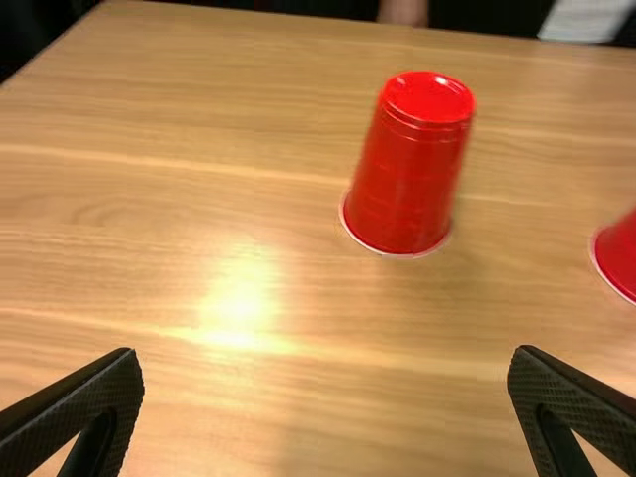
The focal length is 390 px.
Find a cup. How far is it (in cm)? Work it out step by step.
Position in the image: (396, 208)
Endpoints: (388, 254), (424, 71)
Span in pixels = √((424 - 388)² + (254 - 71)²) = 187 px
Actual span ≈ 13.5 cm
Depth = focal length × actual span / span in pixels = 390 × 13.5 / 187 = 28.2 cm
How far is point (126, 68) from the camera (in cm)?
46.6
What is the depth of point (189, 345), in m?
0.26
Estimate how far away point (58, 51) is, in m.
0.48
